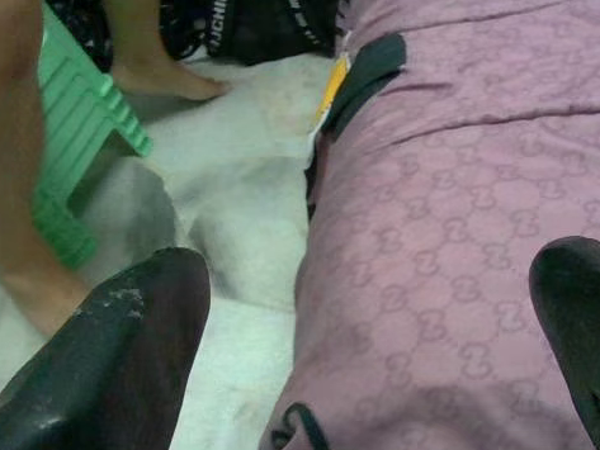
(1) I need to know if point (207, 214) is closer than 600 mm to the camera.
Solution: no
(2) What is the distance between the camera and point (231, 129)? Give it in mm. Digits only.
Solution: 1019
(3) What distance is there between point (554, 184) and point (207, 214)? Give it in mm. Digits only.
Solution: 698
